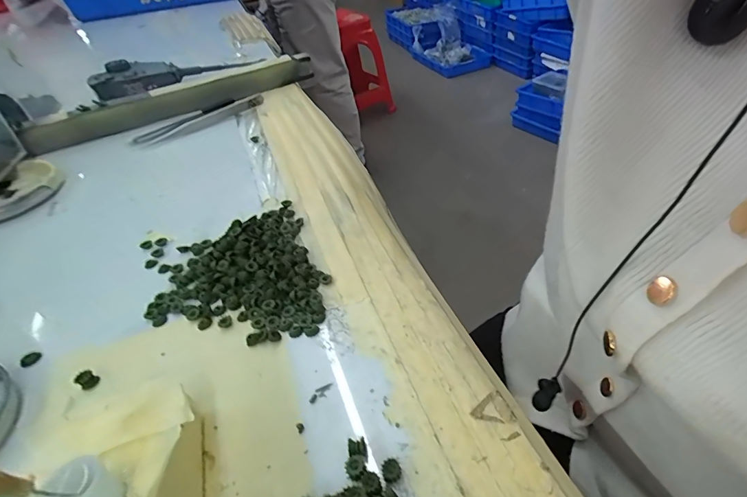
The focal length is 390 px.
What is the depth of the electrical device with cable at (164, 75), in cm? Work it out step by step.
Opposite edges: (96, 95), (264, 59)
Real span ≈ 20.4 cm
Span in pixels = √((264 - 96)² + (95 - 59)²) = 172 px
Distance = focal length × real span / span in pixels = 390 × 20.4 / 172 = 46.3 cm
